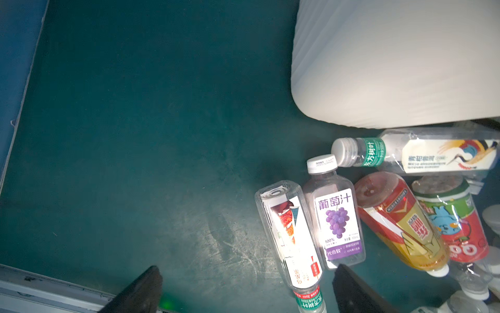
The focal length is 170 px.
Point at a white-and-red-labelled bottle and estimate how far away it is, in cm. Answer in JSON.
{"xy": [289, 238], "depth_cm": 21.9}
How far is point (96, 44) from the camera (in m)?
0.238
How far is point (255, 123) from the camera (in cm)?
26.7
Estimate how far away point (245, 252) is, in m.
0.282
